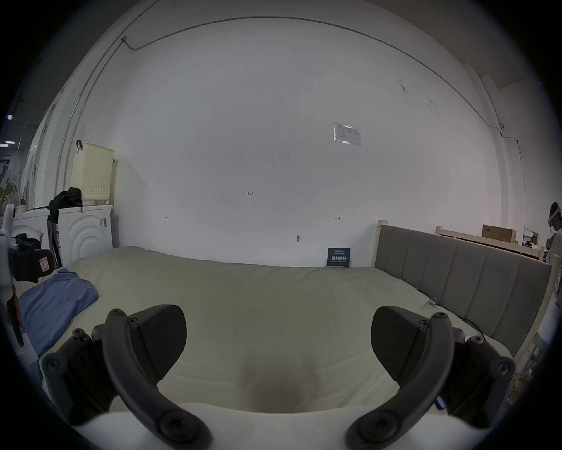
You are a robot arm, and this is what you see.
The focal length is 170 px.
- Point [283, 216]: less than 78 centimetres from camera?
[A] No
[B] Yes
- A
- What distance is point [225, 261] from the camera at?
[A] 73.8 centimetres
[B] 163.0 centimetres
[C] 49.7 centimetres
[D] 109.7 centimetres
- D
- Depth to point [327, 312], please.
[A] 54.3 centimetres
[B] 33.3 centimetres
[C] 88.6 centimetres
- A
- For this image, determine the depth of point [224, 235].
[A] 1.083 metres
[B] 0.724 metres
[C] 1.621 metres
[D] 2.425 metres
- A
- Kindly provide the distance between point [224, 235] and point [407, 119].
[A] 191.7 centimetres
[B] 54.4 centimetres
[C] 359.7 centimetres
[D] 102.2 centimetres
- A
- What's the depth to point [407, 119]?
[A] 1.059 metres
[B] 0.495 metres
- A
